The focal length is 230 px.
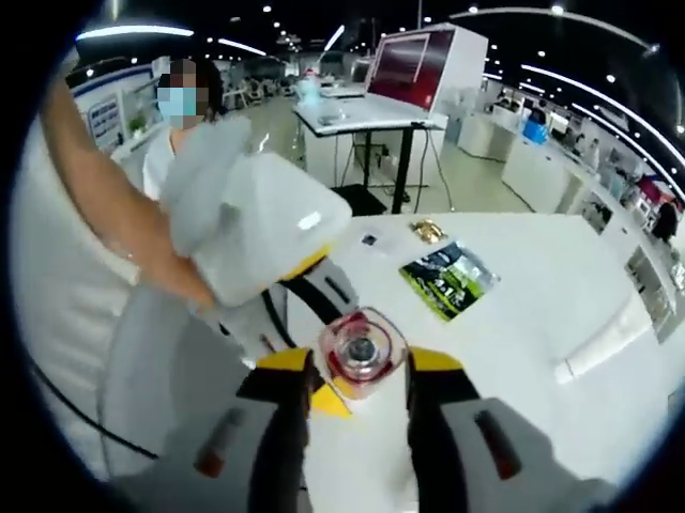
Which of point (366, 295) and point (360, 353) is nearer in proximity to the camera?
point (360, 353)

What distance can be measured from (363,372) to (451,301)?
0.247 metres

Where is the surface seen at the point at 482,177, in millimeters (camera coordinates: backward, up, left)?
(-2543, 968, -1653)

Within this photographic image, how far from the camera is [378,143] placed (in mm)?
2128

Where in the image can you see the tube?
[608,343]

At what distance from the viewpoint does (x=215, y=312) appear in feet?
0.342

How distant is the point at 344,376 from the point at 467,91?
4.421 m

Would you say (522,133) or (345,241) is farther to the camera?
(522,133)

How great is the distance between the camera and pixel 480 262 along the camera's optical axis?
0.371 metres

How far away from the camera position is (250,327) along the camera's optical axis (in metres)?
0.114

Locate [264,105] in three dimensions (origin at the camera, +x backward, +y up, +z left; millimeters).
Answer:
(-4232, 3500, 2220)

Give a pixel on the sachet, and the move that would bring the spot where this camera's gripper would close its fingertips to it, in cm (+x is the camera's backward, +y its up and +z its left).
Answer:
[450, 278], offset (-21.4, 1.1, -13.9)

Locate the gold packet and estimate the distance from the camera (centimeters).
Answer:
(428, 227), 43.5 centimeters

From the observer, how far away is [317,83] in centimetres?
48.8

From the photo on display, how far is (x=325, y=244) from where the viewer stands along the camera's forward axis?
0.089 m

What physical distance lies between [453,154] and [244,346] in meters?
3.669

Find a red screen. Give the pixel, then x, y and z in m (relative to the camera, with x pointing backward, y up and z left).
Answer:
(412, 65), at (-0.395, 0.450, -0.134)

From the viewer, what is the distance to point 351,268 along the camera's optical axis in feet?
1.141

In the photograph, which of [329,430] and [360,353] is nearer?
[360,353]

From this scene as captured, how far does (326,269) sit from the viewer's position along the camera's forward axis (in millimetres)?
158

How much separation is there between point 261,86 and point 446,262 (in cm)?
576.6
